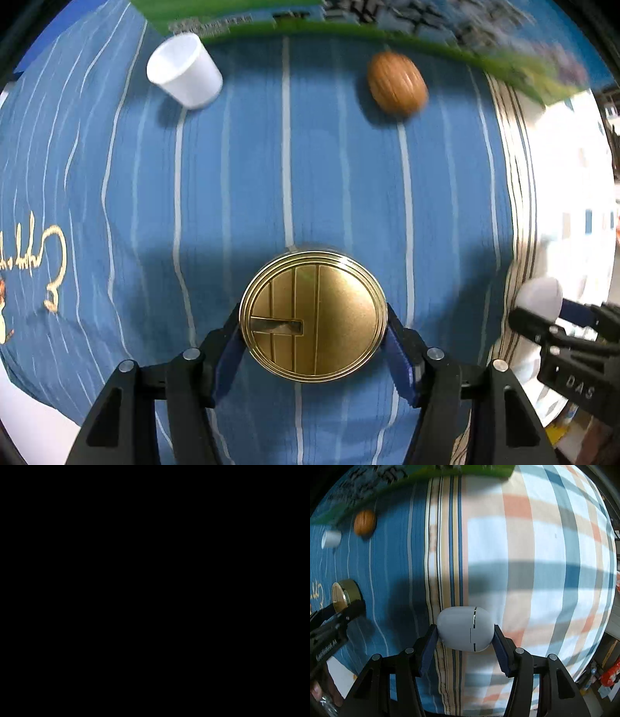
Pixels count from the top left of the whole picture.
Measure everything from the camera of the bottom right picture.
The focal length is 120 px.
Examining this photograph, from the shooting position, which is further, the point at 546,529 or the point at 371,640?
the point at 371,640

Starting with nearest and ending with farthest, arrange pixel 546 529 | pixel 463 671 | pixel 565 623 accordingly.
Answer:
1. pixel 546 529
2. pixel 565 623
3. pixel 463 671

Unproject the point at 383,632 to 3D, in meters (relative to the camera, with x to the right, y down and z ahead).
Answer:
(-0.109, 0.050, 0.129)

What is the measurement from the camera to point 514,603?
10.4 centimetres

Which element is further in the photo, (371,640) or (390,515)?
(371,640)

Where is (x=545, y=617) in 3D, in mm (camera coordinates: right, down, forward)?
(87, 23, 104)

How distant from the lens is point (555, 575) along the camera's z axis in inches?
3.65

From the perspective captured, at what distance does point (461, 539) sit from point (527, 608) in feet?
0.292

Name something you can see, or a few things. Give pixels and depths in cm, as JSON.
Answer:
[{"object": "white egg-shaped case", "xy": [465, 628], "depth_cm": 9.4}, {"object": "plaid cloth", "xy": [542, 552], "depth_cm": 8.9}]

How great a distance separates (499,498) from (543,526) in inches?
1.98

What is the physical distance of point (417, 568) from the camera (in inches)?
4.19

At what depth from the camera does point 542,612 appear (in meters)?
0.103

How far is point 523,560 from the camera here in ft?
0.307

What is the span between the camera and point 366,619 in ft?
0.421

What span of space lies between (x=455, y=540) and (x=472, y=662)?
13.4 cm

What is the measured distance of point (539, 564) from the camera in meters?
0.093

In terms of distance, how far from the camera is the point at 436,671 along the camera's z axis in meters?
0.137
